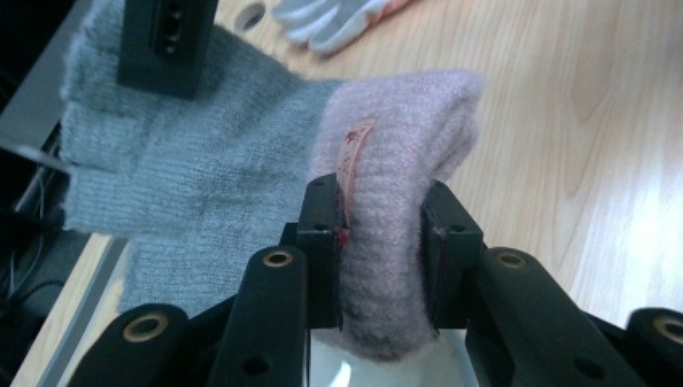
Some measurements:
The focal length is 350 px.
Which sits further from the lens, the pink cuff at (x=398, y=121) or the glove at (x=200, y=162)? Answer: the glove
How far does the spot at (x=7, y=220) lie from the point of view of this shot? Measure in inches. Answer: 56.4 inches
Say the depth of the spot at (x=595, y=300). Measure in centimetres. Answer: 21.0 centimetres
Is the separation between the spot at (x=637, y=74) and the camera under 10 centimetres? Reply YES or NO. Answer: NO
